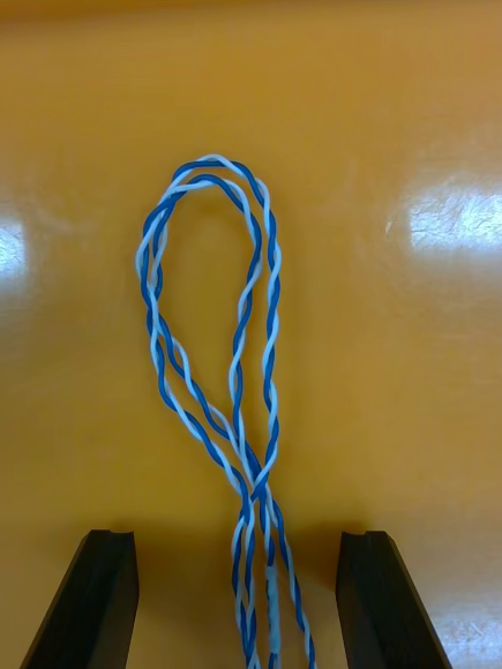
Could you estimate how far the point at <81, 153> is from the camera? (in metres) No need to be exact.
That's 0.09m.
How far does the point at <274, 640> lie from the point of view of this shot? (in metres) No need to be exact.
The camera is 0.11m from the point at <274, 640>.
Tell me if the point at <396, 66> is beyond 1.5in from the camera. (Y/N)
Y
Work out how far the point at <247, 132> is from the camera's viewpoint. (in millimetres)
Its depth is about 94mm.
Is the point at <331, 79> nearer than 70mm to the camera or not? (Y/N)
N
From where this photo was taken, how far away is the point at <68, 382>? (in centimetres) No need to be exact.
Estimated at 10cm.
